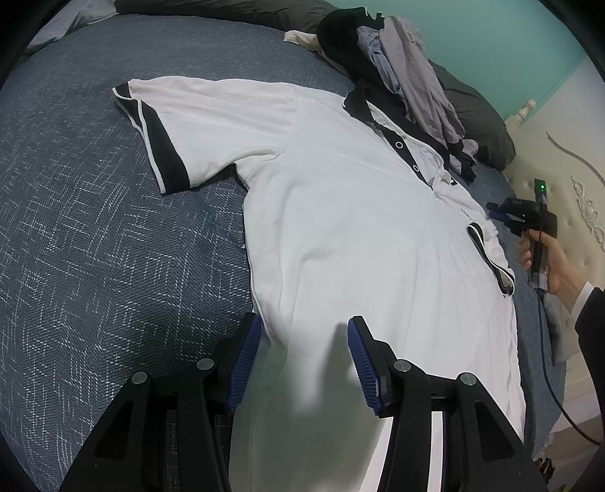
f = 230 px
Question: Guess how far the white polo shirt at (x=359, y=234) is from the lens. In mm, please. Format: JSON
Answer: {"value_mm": 162}

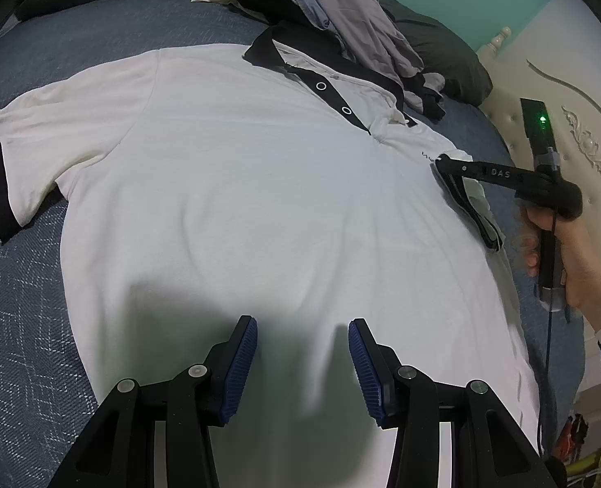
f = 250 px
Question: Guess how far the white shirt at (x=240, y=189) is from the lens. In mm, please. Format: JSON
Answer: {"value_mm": 142}

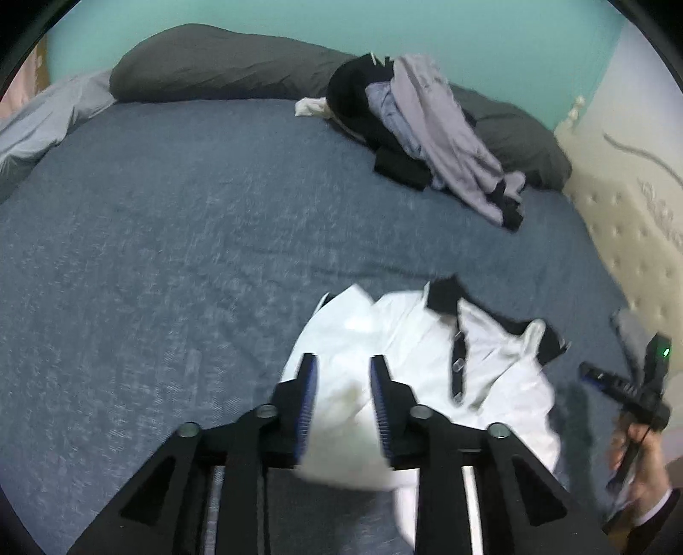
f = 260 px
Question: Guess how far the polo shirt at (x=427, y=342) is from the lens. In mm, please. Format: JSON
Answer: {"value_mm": 276}

